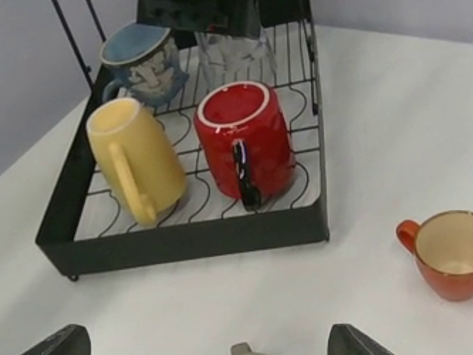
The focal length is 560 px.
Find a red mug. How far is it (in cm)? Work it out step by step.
Location: (242, 128)
Edge pixels: (227, 86), (265, 199)
Size in pixels = √((265 − 227)² + (199 − 86)²) = 119 px
True size ≈ 11.5 cm
Distance from the camera = focal length × true size / size in pixels = 560 × 11.5 / 119 = 54.1 cm
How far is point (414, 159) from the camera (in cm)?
56.4
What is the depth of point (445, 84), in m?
0.62
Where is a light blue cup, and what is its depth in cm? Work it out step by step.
Location: (141, 56)
Edge pixels: (104, 64), (179, 64)
Size in pixels = 179 − 104 = 75 px
True size ≈ 9.0 cm
Distance from the camera = focal length × true size / size in pixels = 560 × 9.0 / 75 = 67.2 cm
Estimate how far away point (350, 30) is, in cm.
74.1
